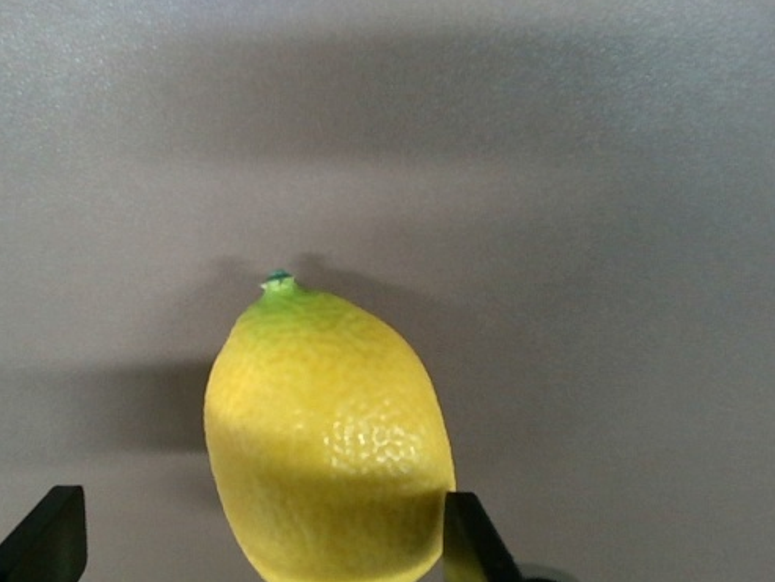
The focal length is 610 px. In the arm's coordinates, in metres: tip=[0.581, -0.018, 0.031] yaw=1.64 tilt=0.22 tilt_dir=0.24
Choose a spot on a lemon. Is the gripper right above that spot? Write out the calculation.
Lemon: at (324, 428)
Where the gripper would land: (265, 520)
Gap right in the picture ≈ 0.015 m
Gap up in the picture ≈ 0.038 m
Picture right, in the arm's axes = (cos(yaw), sin(yaw)) = (cos(1.64), sin(1.64)) = (-0.069, 0.998)
Picture up, in the arm's axes = (-sin(yaw), cos(yaw)) = (-0.998, -0.069)
Move = gap right × picture right + gap up × picture up = 0.015 × (-0.069, 0.998) + 0.038 × (-0.998, -0.069) = (-0.039, 0.012) m
Target = tip + move = (0.581, -0.018) + (-0.039, 0.012) = (0.542, -0.006) m
Distance to move = √((-0.039)² + 0.012²) = 0.041 m
Lined up (within 0.02 m)? 0.041 ≥ 0.02, so no
